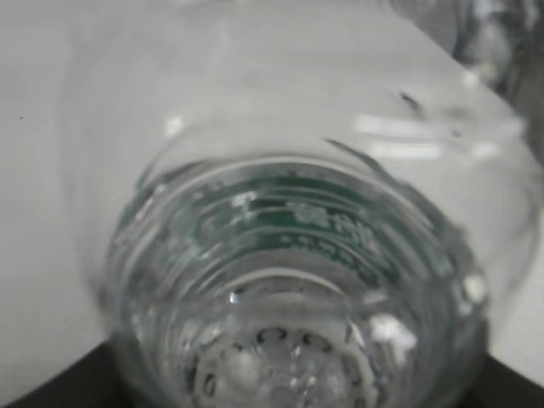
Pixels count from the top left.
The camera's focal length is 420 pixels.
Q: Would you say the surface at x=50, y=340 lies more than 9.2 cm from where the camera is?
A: yep
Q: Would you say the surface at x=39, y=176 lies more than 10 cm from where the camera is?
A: yep
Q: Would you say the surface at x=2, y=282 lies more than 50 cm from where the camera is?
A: nope
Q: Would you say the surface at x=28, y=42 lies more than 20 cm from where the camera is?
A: yep
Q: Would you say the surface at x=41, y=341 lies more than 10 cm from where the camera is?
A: yep
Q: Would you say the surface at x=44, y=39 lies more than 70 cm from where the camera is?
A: nope
